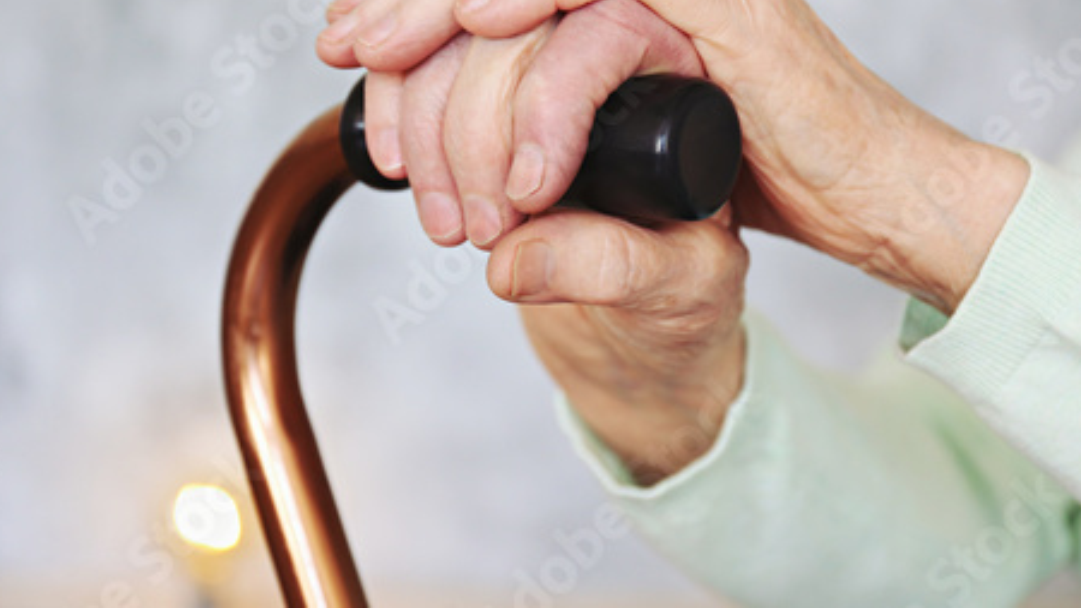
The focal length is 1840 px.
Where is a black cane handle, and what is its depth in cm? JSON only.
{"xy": [625, 152], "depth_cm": 48.5}
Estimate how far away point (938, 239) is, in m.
0.600
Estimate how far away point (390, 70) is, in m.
0.551
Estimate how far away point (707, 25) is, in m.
0.547
